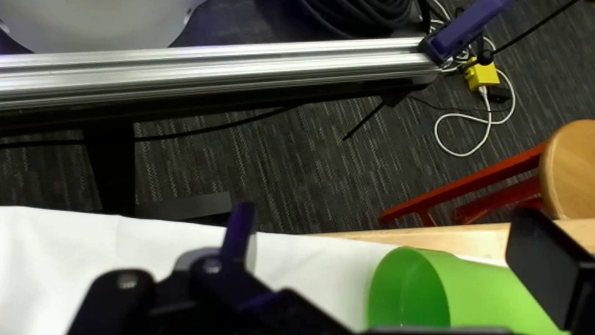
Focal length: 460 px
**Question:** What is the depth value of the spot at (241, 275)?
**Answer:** Estimated at 11.0 cm.

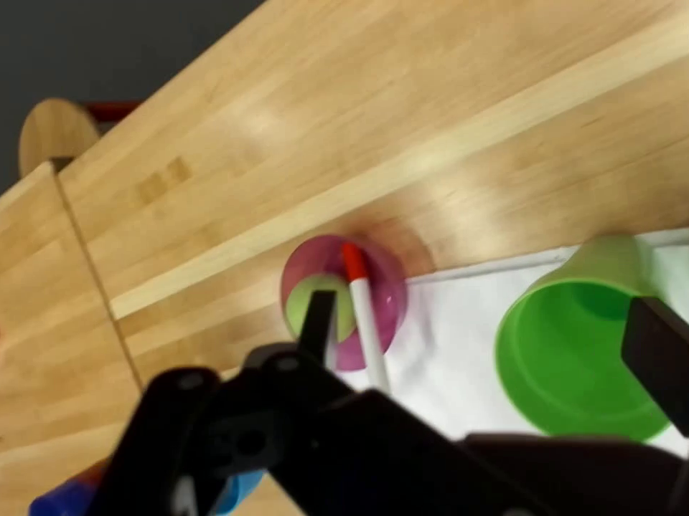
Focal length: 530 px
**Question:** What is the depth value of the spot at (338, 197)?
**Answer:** Estimated at 48.4 cm.

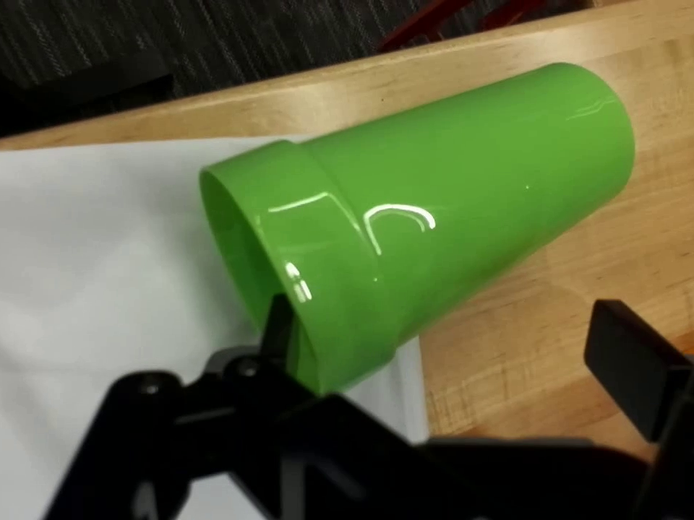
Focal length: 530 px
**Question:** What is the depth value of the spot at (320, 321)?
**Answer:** Estimated at 14.9 cm.

